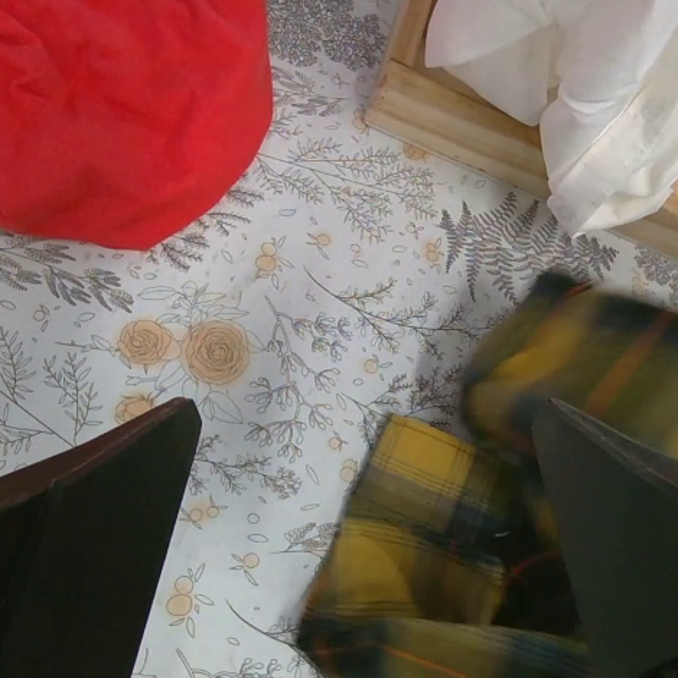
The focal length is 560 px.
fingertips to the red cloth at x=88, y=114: 26.7 centimeters
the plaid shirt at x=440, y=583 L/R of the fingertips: Right
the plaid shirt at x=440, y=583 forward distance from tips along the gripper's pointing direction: 1.7 centimeters
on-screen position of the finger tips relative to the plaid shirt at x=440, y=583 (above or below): Above
